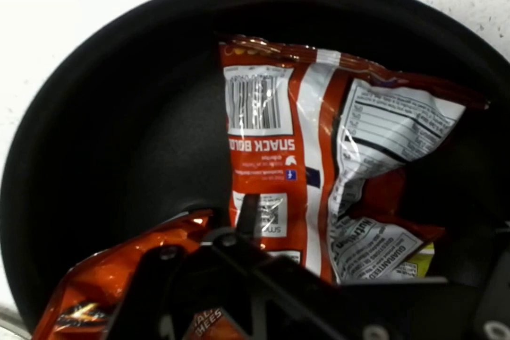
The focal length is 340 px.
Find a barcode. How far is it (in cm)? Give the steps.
Pixel: (253, 102)
Edge pixels: (252, 76), (254, 129)
Apparent size = sqrt((254 - 252)**2 + (129 - 76)**2) = 53 px
Real size ~ 2.5 cm
Distance from the camera = focal length * real size / apparent size = 340 * 2.5 / 53 = 16.0 cm
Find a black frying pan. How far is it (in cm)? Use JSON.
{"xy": [119, 159], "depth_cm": 20.9}
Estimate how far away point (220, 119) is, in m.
0.205
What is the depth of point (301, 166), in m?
0.166
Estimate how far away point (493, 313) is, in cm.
7.3
